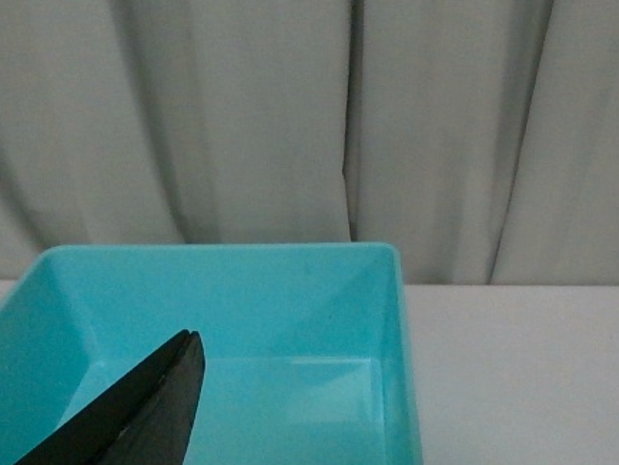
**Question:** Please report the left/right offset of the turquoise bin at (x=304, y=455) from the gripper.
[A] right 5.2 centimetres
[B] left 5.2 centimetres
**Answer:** [B] left 5.2 centimetres

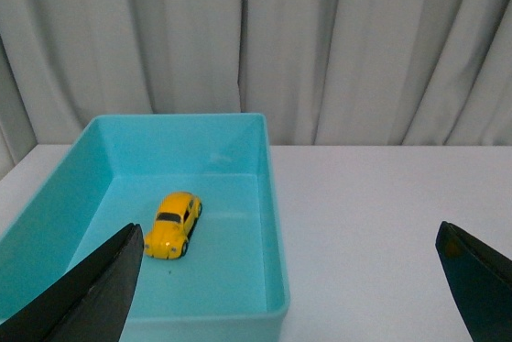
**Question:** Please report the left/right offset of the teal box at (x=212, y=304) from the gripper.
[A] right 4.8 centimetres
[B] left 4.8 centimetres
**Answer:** [B] left 4.8 centimetres

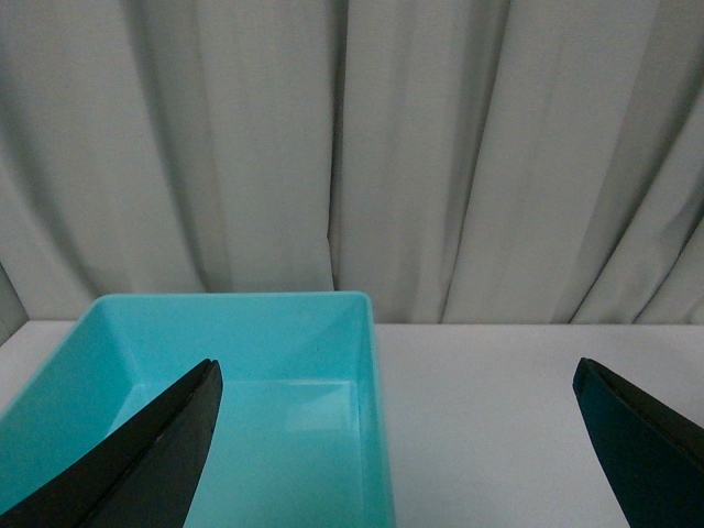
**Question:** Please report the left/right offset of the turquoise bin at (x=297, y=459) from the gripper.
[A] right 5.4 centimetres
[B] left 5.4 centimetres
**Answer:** [B] left 5.4 centimetres

